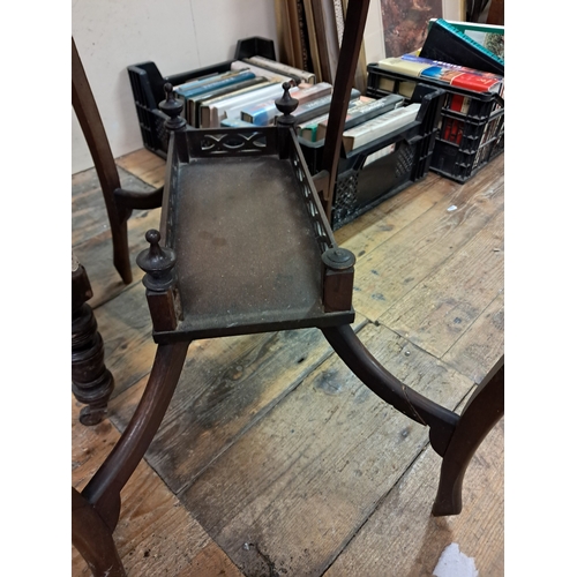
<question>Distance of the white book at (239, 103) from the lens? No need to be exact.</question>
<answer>Along the camera's viewing axis, the white book at (239, 103) is 5 feet out.</answer>
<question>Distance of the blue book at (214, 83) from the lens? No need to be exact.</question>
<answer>Along the camera's viewing axis, the blue book at (214, 83) is 6 feet out.</answer>
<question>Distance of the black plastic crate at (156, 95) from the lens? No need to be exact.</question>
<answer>Along the camera's viewing axis, the black plastic crate at (156, 95) is 6 feet out.</answer>
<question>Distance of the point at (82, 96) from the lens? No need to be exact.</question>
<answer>Along the camera's viewing axis, the point at (82, 96) is 4 feet out.</answer>
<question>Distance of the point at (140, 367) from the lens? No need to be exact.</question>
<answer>Along the camera's viewing axis, the point at (140, 367) is 4 feet out.</answer>
